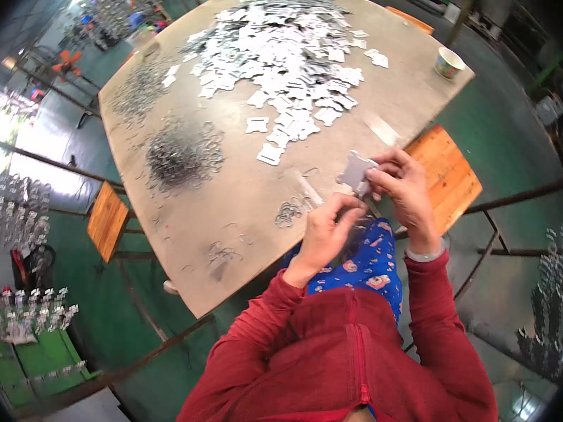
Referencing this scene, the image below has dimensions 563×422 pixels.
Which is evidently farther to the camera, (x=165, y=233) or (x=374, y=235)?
(x=374, y=235)

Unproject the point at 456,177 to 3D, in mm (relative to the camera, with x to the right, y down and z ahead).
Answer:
(589, -114, 545)

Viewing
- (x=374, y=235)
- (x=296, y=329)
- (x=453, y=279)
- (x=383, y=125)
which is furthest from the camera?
(x=453, y=279)

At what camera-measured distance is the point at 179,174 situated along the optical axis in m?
0.492

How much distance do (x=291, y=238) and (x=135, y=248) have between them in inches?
58.53

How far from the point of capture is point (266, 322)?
1.029 ft

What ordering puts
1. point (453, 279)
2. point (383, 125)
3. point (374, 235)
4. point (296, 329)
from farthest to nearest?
point (453, 279), point (374, 235), point (383, 125), point (296, 329)

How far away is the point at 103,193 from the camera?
76.2 centimetres

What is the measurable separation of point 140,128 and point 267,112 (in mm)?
443

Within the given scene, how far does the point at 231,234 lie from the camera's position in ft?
1.560

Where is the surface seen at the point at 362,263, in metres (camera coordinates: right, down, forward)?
(0.229, 0.149, 0.570)

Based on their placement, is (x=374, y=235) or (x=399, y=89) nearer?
(x=399, y=89)

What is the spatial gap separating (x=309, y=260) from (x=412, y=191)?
0.169 metres

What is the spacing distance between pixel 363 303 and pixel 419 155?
50.9 cm

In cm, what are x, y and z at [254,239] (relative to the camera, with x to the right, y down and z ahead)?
(-5.8, 6.2, 46.4)

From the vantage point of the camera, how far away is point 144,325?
1.171m

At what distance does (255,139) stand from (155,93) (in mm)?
474

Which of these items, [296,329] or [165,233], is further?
[165,233]

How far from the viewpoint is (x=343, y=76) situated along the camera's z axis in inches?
18.79

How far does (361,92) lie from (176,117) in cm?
53.1

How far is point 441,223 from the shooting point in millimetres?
537

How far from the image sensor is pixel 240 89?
0.529 metres

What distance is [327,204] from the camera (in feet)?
0.946
